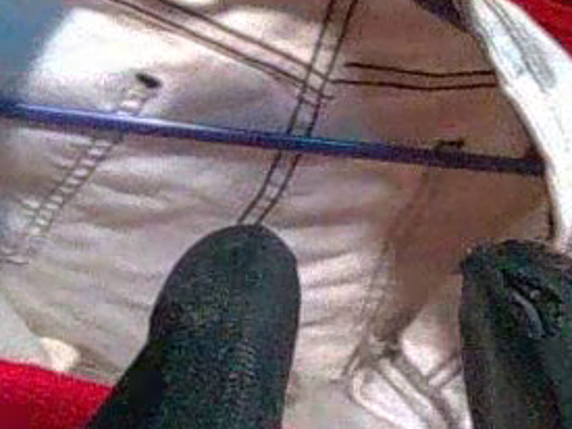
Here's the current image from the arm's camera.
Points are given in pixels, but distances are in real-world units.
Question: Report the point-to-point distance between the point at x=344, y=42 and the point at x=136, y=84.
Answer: About 2.5 inches.

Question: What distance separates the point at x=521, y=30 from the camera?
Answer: About 8.4 inches.

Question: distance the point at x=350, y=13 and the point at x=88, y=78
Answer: About 3.1 inches.

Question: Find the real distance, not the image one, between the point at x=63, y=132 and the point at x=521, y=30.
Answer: About 5.3 inches.

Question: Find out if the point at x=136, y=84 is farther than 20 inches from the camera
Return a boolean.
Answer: False

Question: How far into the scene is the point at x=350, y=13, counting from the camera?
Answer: About 9.4 inches.

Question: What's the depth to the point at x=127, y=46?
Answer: About 9.7 inches.

